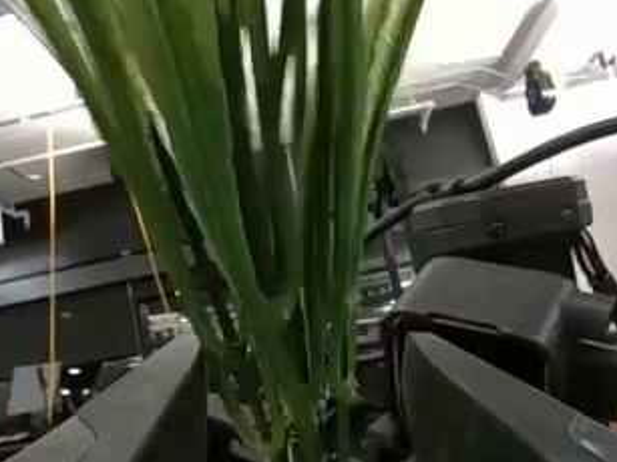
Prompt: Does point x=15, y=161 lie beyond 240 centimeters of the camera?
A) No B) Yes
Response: B

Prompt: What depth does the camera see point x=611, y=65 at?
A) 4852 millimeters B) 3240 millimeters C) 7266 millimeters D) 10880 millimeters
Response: A

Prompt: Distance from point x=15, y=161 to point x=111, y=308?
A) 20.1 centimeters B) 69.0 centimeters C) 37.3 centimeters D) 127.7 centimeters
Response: D

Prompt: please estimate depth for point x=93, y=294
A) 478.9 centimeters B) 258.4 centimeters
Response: A

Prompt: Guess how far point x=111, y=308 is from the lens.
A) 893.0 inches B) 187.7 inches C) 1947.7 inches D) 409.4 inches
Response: B

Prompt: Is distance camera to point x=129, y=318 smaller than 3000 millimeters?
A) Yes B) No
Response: B

